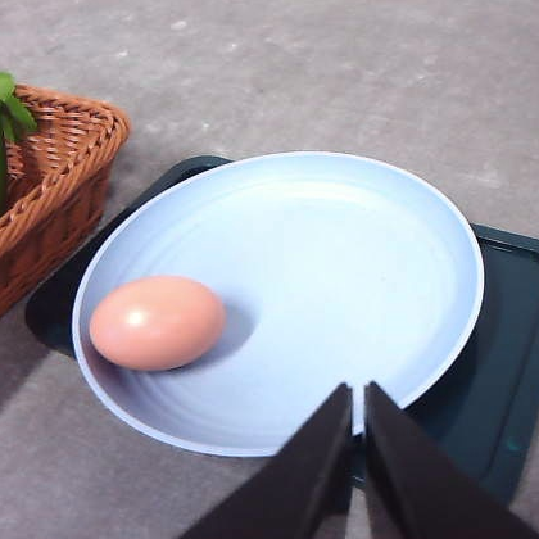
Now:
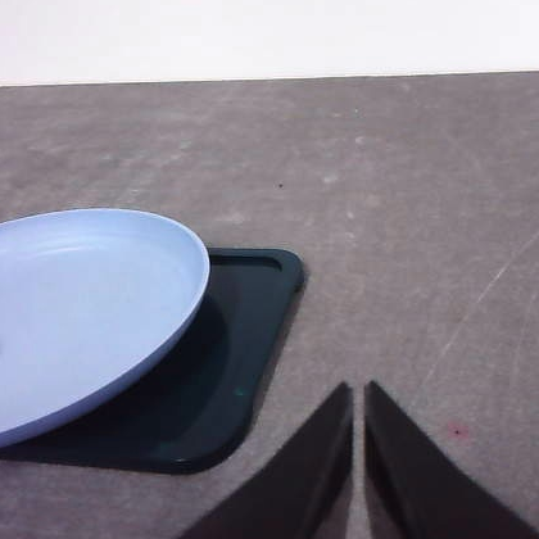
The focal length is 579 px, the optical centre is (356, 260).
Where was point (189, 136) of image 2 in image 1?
[434, 48]
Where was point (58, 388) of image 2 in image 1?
[318, 379]
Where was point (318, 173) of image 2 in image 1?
out of view
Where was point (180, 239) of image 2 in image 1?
[444, 218]
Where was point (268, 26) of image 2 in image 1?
out of view
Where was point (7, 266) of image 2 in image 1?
[260, 207]
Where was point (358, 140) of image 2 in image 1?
out of view
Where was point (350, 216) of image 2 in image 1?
out of view
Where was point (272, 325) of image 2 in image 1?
out of view
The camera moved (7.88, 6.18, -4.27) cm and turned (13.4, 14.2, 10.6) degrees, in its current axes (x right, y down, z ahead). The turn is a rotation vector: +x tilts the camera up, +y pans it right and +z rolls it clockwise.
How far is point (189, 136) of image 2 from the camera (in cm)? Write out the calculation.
Match in image 1: (434, 48)
Lens distortion: small
With the camera's turn undone = (434, 48) rotated by (-13.4, -14.2, -10.6) degrees = (263, 194)
Shift in x = 263 - 189 = 74 px
Pixels from centre = 263 - 356 = -93 px
Depth = (focal length * move right - pixels from centre * move ahead) / shift = (579 * 7.88 - (-93) * (-4.27)) / 74 = (4562.52 - 397.11) / 74 = 4165.41 / 74 = 56.3 cm
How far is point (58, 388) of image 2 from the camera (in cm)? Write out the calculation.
Match in image 1: (318, 379)
Lens distortion: small
With the camera's turn undone = (318, 379) rotated by (-13.4, -14.2, -10.6) degrees = (199, 560)
Shift in y = 560 - 388 = 172 px
Pixels from centre = 560 - 260 = 300 px
Depth = (focal length * move down - pixels from centre * move ahead) / shift = (579 * 6.18 - 300 * (-4.27)) / 172 = (3578.22 - (-1281)) / 172 = 4859.22 / 172 = 28.3 cm
